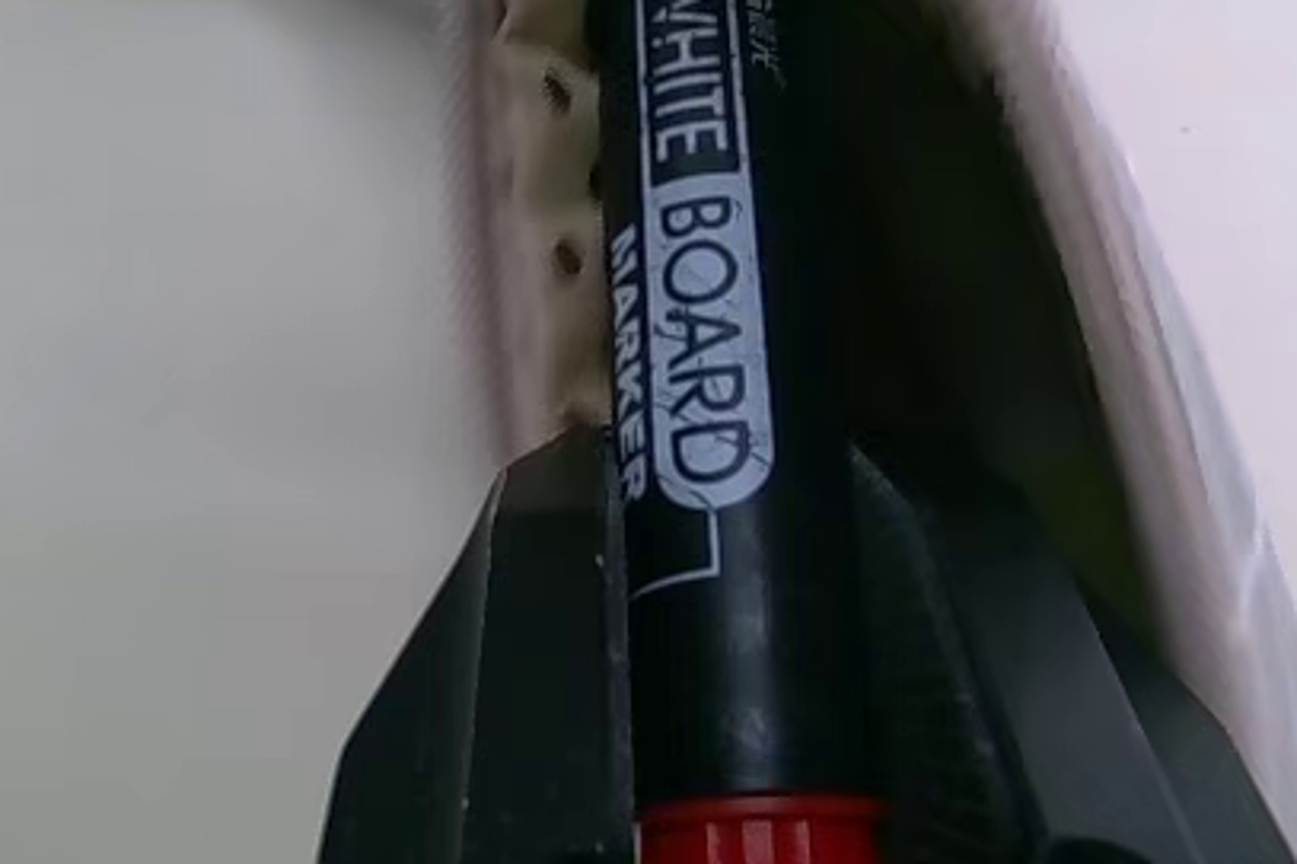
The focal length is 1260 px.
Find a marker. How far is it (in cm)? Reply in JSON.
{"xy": [760, 808], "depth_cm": 7.6}
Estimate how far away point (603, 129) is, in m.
0.098
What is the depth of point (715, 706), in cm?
7.8
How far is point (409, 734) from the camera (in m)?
0.065
